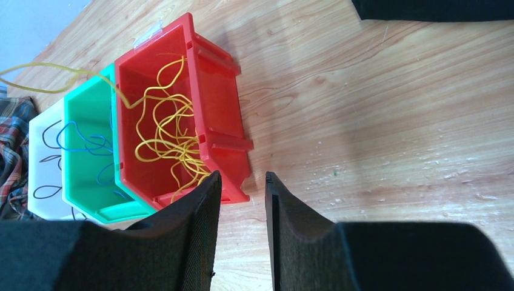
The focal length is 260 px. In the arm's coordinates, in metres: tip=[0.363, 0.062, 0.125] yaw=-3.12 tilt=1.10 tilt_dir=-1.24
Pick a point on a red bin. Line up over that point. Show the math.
Red bin: at (218, 91)
Going straight down, the gripper lands at: (311, 179)
Gap right in the picture ≈ -0.078 m
Gap up in the picture ≈ 0.088 m
Picture right, in the arm's axes = (cos(yaw), sin(yaw)) = (cos(-3.12), sin(-3.12)) = (-1.000, -0.022)
Picture up, in the arm's axes = (-sin(yaw), cos(yaw)) = (0.022, -1.000)
Move = gap right × picture right + gap up × picture up = -0.078 × (-1.000, -0.022) + 0.088 × (0.022, -1.000) = (0.080, -0.086) m
New position = tip + move = (0.363, 0.062) + (0.080, -0.086) = (0.443, -0.024) m
Length of the move = √(0.080² + (-0.086)²) = 0.117 m
Lined up before moving (within 0.02 m)? 0.117 ≥ 0.02, so no
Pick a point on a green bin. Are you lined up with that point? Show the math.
Green bin: at (85, 103)
Going straight down, the gripper lands at: (311, 179)
Gap right in the picture ≈ -0.297 m
Gap up in the picture ≈ 0.105 m
Picture right, in the arm's axes = (cos(yaw), sin(yaw)) = (cos(-3.12), sin(-3.12)) = (-1.000, -0.022)
Picture up, in the arm's axes = (-sin(yaw), cos(yaw)) = (0.022, -1.000)
Move = gap right × picture right + gap up × picture up = -0.297 × (-1.000, -0.022) + 0.105 × (0.022, -1.000) = (0.299, -0.098) m
New position = tip + move = (0.363, 0.062) + (0.299, -0.098) = (0.662, -0.036) m
Length of the move = √(0.299² + (-0.098)²) = 0.315 m
Lined up (within 0.02 m)? 0.315 ≥ 0.02, so no
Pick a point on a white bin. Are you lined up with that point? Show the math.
White bin: at (42, 130)
Going straight down, the gripper lands at: (311, 179)
Gap right in the picture ≈ -0.418 m
Gap up in the picture ≈ 0.079 m
Picture right, in the arm's axes = (cos(yaw), sin(yaw)) = (cos(-3.12), sin(-3.12)) = (-1.000, -0.022)
Picture up, in the arm's axes = (-sin(yaw), cos(yaw)) = (0.022, -1.000)
Move = gap right × picture right + gap up × picture up = -0.418 × (-1.000, -0.022) + 0.079 × (0.022, -1.000) = (0.420, -0.070) m
New position = tip + move = (0.363, 0.062) + (0.420, -0.070) = (0.783, -0.008) m
Length of the move = √(0.420² + (-0.070)²) = 0.426 m
Lined up (within 0.02 m)? 0.426 ≥ 0.02, so no
